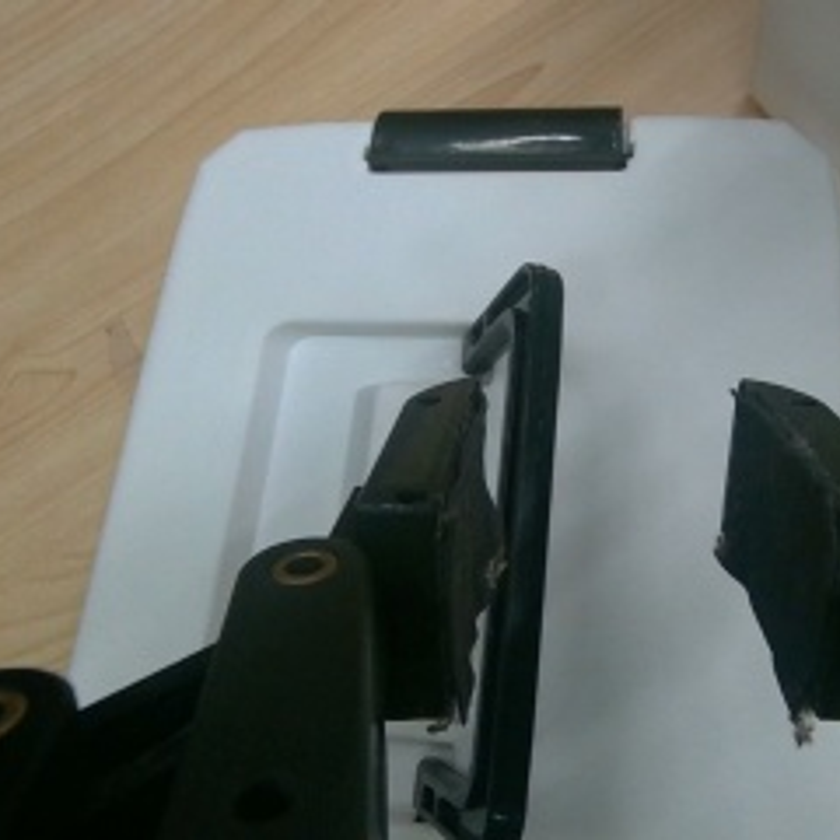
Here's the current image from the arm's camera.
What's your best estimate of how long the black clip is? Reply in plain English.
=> About 6.7 centimeters, I think.
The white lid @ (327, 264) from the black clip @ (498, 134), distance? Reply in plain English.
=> Approximately 5.6 centimeters.
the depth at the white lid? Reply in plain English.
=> That's 19.6 centimeters.
